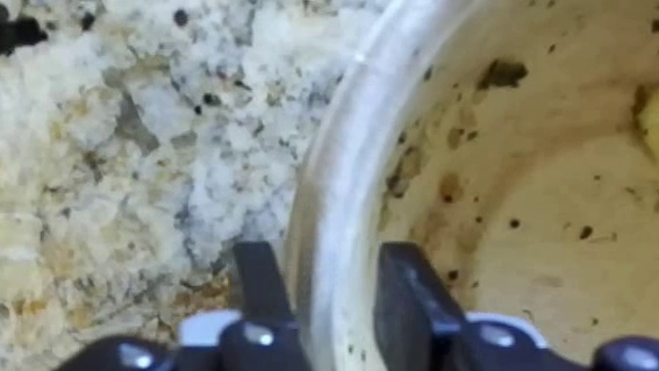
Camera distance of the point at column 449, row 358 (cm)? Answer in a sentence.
In this image, the depth of the point at column 449, row 358 is roughly 14.6 centimeters.
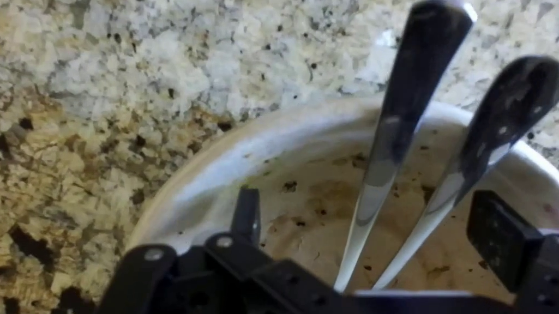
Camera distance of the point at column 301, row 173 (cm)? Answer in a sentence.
In this image, the depth of the point at column 301, row 173 is roughly 19.0 centimeters.
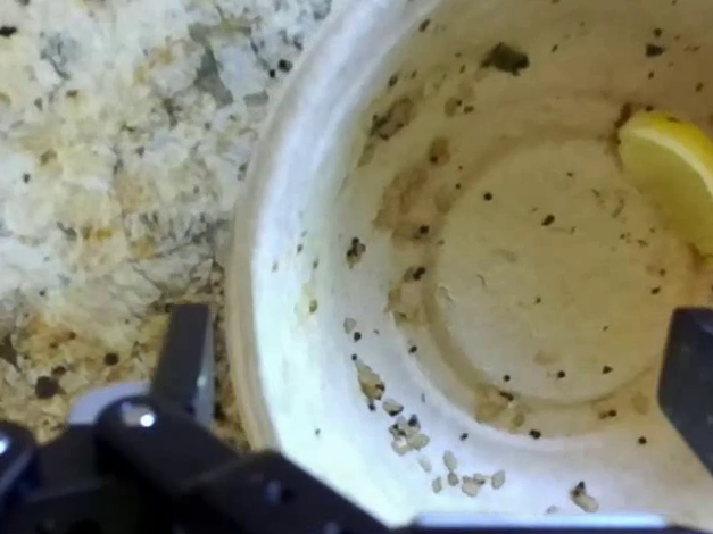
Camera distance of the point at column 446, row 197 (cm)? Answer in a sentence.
In this image, the depth of the point at column 446, row 197 is roughly 25.7 centimeters.
